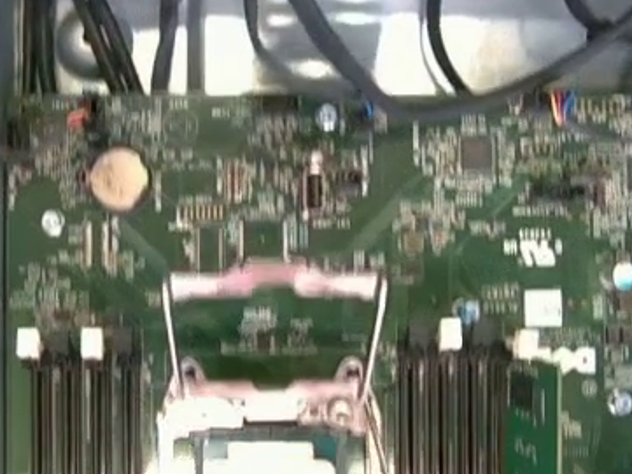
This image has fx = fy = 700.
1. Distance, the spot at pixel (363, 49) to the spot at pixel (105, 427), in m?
Best guess: 0.162m.
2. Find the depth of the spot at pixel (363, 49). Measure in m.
That's 0.259m.
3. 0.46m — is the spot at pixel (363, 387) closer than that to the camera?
Yes
